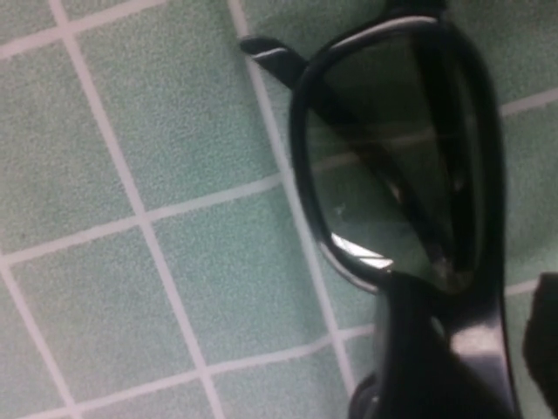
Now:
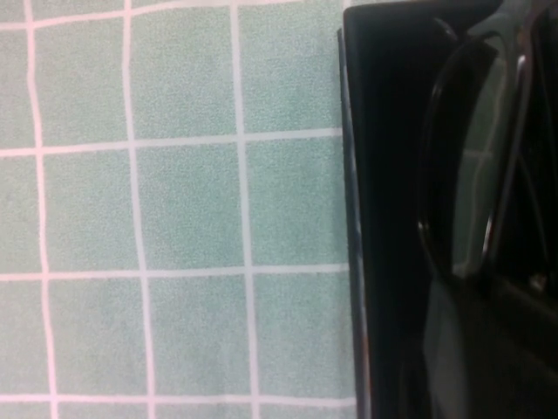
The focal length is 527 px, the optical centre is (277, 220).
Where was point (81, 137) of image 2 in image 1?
out of view
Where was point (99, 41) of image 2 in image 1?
out of view
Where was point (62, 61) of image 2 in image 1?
out of view
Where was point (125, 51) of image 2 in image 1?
out of view
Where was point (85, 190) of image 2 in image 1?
out of view
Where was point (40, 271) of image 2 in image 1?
out of view
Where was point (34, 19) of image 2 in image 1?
out of view
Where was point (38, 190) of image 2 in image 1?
out of view
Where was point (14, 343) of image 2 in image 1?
out of view
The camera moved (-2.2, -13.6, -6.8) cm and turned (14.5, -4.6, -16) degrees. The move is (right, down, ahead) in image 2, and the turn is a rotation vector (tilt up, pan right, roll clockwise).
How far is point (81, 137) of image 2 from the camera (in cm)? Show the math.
Match in image 1: out of view, so can't triangulate
Depth ≈ 21.1 cm
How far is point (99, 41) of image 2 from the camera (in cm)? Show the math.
Match in image 1: out of view, so can't triangulate
Depth ≈ 20.9 cm
